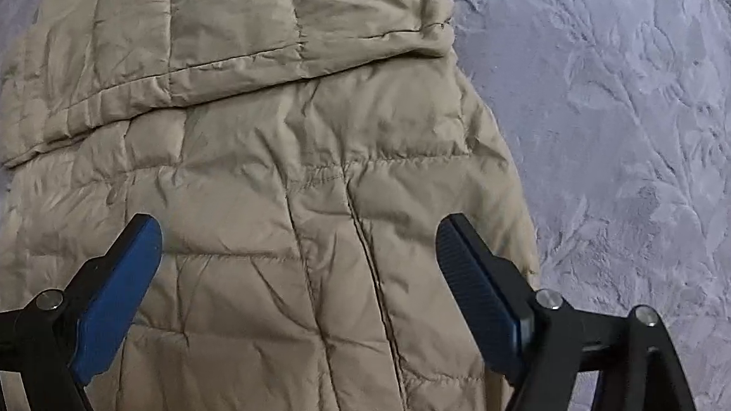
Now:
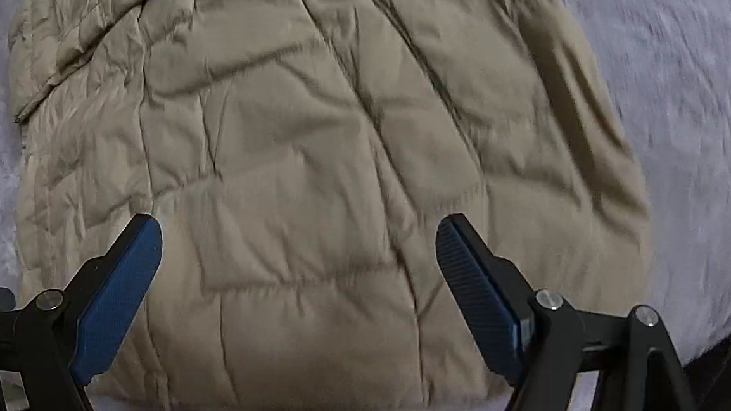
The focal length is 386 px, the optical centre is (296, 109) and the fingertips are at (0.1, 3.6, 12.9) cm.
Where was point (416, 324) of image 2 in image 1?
out of view
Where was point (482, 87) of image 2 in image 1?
[428, 349]
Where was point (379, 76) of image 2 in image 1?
[340, 313]
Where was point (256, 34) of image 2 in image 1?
[235, 225]
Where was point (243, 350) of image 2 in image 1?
out of view
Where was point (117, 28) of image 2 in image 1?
[104, 134]
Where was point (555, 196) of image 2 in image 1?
out of view
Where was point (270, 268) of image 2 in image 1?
out of view
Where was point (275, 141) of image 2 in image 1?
[238, 334]
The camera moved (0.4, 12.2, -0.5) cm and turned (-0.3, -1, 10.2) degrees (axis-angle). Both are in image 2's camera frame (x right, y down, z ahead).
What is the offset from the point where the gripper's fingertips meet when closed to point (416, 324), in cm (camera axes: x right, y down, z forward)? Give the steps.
Match in image 1: out of view, so can't triangulate
Depth ≈ 14.9 cm
Right of the camera ≈ 5.4 cm
Down from the camera ≈ 9.7 cm
From the fingertips = (right, down, depth) - fingertips = (5.4, 9.7, 14.9) - (0.1, 3.6, 12.9) = (5.3, 6.1, 2.0) cm
Is that point where the fingertips would close? no
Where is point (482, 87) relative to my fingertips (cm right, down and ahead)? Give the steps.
Match in image 1: (428, 349)
Lens distortion: too large to triangulate
Depth ≈ 17.3 cm
Right of the camera ≈ 9.1 cm
Down from the camera ≈ -1.1 cm
From the fingertips = (right, down, depth) - fingertips = (9.1, -1.1, 17.3) - (0.1, 3.6, 12.9) = (9.0, -4.7, 4.4) cm
Is that point where the fingertips would close? no
